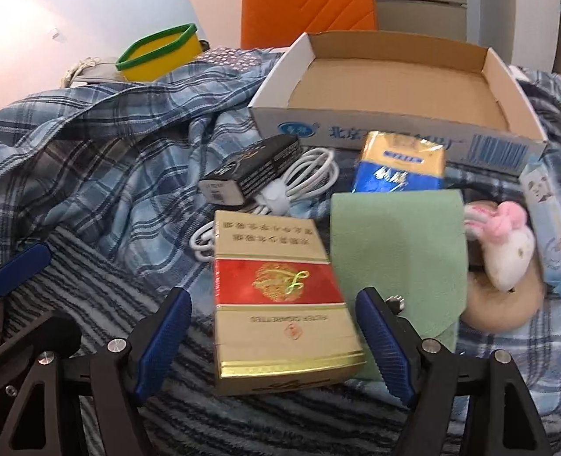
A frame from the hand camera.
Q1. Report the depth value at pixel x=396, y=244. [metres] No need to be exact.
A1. Roughly 0.12 m.

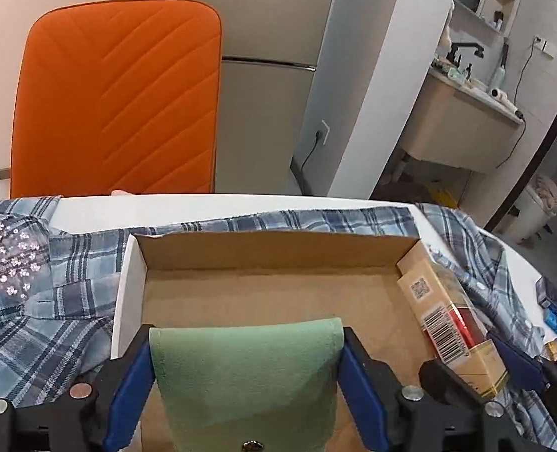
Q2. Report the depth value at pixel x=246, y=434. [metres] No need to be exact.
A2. Roughly 0.09 m.

